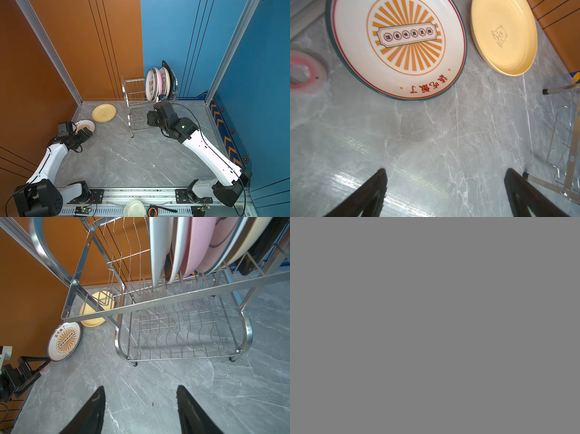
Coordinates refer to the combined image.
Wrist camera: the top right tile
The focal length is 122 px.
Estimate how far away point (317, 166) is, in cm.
15.5
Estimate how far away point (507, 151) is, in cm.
28.9
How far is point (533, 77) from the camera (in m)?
0.34
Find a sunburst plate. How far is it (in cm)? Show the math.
Pixel: (397, 45)
Edge pixels: (335, 50), (466, 50)
Size in pixels = 466 - 335 = 131 px
Physical size: about 19.1 cm
Depth = focal length * physical size / size in pixels = 122 * 19.1 / 131 = 17.8 cm
